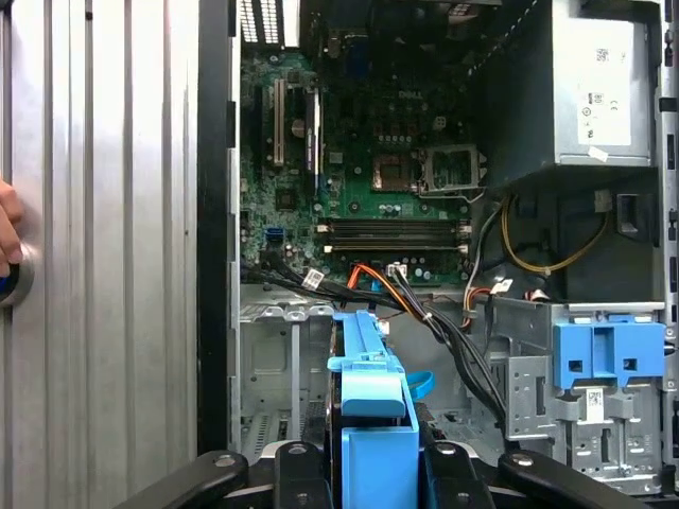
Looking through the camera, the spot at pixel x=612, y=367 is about 30.2 cm away.
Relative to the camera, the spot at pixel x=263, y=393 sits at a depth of 44.1 cm.
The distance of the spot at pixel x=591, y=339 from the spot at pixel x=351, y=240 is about 22.4 cm.
